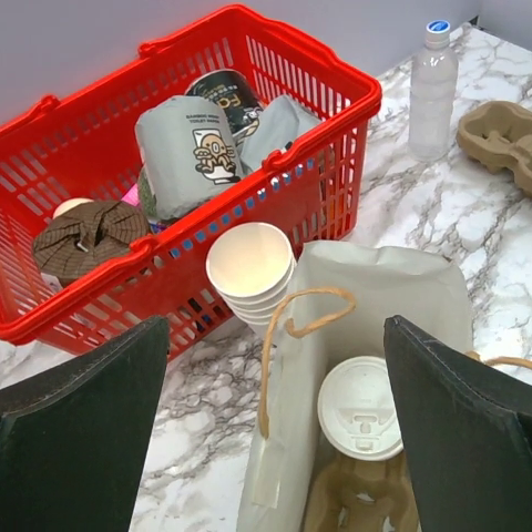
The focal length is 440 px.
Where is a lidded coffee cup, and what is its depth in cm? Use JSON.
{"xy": [359, 407], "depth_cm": 38.1}
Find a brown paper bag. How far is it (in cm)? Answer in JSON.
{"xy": [379, 288], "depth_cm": 34.1}
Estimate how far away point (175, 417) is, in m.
0.551
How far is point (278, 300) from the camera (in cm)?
44.5
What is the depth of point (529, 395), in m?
0.080
